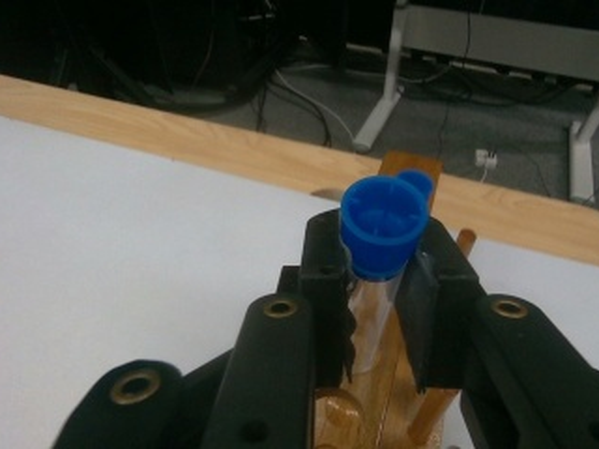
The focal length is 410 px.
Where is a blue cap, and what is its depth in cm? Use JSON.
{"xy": [384, 212], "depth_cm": 8.6}
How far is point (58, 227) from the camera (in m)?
0.317
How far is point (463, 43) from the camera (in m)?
1.470
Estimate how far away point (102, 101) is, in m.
0.494
